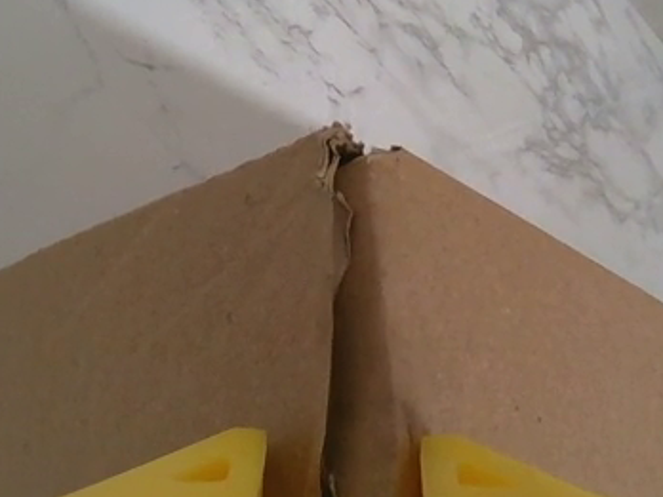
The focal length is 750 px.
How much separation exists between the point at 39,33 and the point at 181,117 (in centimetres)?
5.9

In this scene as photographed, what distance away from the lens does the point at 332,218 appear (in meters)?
0.10

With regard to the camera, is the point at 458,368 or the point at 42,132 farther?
the point at 42,132

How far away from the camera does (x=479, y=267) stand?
11.8cm

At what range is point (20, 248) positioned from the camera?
0.23 meters

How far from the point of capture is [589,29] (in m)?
0.63

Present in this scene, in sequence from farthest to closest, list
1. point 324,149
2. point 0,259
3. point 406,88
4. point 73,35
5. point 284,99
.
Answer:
point 406,88
point 284,99
point 73,35
point 0,259
point 324,149

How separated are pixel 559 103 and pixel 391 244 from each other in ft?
1.59

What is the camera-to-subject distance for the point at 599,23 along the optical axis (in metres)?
0.65

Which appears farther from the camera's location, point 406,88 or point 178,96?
point 406,88

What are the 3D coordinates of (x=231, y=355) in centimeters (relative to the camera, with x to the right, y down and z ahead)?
(-1.5, 1.6, 11.0)

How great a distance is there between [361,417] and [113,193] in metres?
0.18

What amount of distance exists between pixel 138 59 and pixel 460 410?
21.1 cm

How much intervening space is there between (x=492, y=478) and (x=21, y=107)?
207mm

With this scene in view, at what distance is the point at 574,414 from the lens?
0.13 meters

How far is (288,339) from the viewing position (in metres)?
0.10

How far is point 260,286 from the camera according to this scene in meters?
0.11

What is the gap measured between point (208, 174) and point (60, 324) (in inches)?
5.94

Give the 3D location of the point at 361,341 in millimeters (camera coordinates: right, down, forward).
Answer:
(4, 12, 100)

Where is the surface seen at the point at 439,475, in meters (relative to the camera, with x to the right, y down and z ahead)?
(0.011, 0.024, 0.079)

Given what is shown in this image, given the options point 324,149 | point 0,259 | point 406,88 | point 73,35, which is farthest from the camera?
point 406,88

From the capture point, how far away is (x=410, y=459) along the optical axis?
93 millimetres

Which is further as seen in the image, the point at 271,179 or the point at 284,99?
the point at 284,99
